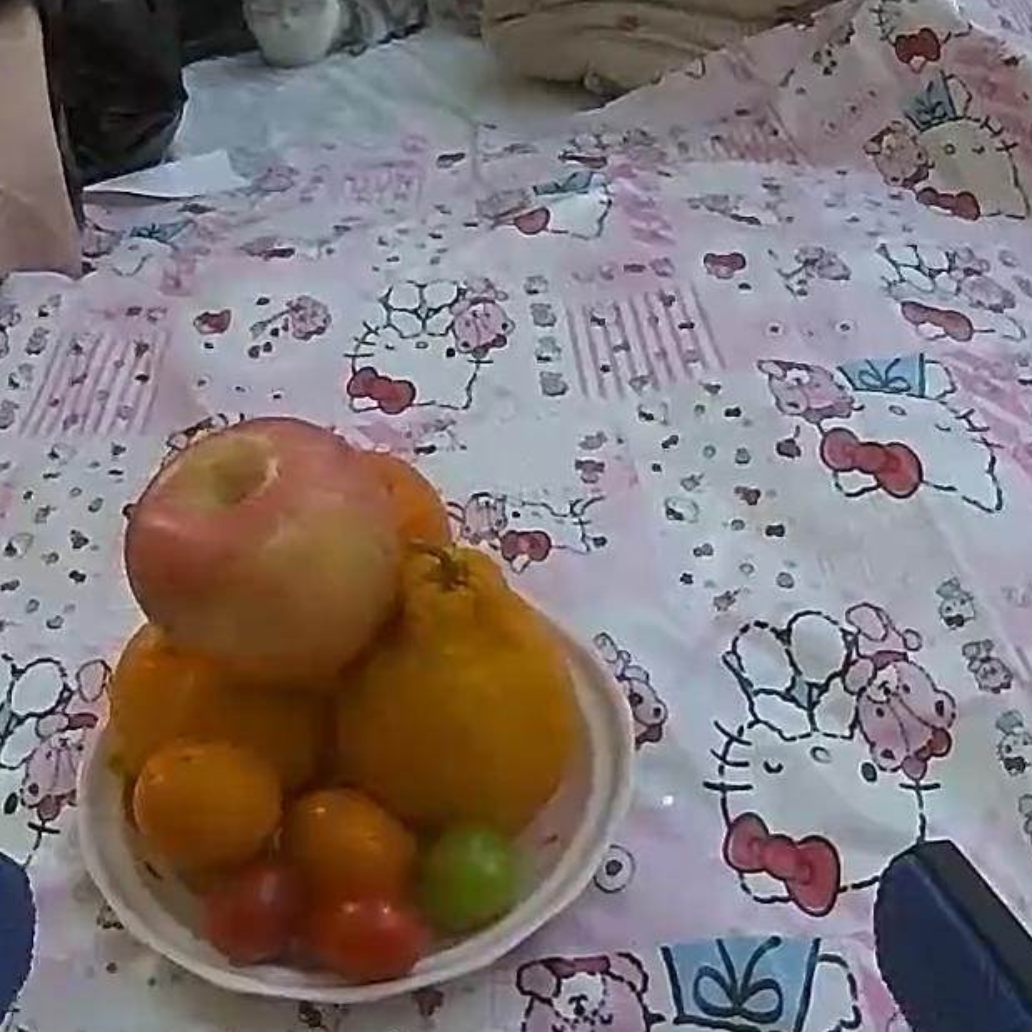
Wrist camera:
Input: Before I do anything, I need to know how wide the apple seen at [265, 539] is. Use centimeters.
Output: 8.3 centimeters
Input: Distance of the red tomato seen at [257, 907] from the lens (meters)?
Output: 0.296 meters
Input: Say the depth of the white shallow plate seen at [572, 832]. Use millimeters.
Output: 333 millimeters
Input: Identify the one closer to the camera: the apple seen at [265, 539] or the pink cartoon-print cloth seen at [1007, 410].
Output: the apple
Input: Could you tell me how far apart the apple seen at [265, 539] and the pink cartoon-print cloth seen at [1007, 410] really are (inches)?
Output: 15.7 inches
